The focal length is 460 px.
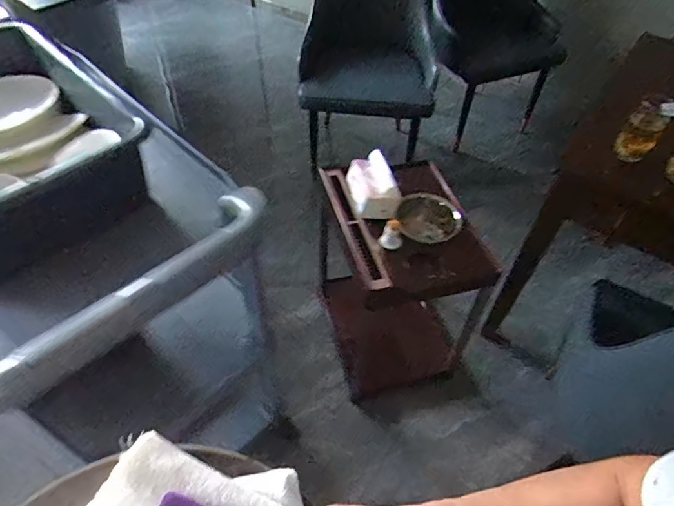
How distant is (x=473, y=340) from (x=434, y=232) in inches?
20.55

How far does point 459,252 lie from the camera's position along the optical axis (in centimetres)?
117.6

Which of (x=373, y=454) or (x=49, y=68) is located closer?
(x=49, y=68)

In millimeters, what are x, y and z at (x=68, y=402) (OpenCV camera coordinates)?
(-584, 324, 1009)

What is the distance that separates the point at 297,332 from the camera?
5.199ft

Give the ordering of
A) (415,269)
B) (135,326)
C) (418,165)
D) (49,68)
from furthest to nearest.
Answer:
1. (418,165)
2. (415,269)
3. (135,326)
4. (49,68)

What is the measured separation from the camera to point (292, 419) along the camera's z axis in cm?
144.3

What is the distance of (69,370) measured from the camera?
39.57 inches

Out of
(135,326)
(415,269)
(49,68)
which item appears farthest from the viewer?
(415,269)

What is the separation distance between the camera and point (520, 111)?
88.10 inches

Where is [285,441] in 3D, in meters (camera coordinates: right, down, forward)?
(-0.157, 0.574, 1.414)

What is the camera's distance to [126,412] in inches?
41.64

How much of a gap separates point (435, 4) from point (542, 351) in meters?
1.398

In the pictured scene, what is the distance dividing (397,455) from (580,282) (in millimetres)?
799

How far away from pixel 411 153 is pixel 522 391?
1.248m

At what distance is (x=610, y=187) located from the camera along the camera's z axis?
1047mm

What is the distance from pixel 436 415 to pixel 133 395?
915 mm

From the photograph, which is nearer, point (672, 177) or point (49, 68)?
point (49, 68)

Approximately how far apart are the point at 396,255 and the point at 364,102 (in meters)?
0.956

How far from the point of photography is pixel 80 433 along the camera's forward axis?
3.364 feet

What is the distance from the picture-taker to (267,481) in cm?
39.1

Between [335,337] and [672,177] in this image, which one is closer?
[672,177]

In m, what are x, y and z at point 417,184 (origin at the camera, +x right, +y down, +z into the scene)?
(0.237, -0.201, 1.368)
